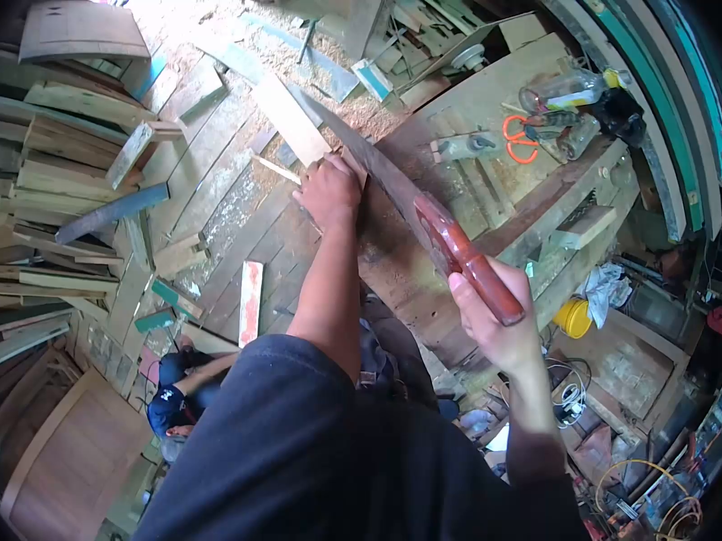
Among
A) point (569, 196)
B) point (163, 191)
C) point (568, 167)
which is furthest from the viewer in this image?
point (163, 191)

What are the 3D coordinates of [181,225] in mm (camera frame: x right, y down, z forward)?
(-945, -246, 1236)

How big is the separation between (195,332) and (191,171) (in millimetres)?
895

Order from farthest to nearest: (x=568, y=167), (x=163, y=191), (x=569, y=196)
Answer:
(x=163, y=191), (x=568, y=167), (x=569, y=196)

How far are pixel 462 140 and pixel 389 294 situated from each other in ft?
1.04

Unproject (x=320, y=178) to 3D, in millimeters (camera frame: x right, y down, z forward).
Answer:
(-63, -144, 416)

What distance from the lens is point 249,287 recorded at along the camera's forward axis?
133.1 centimetres

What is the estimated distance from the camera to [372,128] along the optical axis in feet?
3.70

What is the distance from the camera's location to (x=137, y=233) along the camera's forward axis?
3.762 feet

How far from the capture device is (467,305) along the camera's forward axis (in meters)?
0.21

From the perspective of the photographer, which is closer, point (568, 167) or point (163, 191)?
point (568, 167)

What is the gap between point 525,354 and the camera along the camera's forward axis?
19.6 cm

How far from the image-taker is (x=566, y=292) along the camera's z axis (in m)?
0.60

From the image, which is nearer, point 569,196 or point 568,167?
point 569,196

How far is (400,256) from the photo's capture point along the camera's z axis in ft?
1.68

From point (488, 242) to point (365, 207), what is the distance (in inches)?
9.25

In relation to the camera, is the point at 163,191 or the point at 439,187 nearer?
the point at 439,187

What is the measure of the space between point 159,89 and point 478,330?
165.7 cm

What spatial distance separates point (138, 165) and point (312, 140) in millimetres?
931

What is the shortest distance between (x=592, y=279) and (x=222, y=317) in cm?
234.8

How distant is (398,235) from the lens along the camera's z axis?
50.6 centimetres

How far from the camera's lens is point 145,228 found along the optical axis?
3.850 ft

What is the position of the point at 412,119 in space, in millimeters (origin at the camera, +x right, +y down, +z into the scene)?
(97, -278, 453)
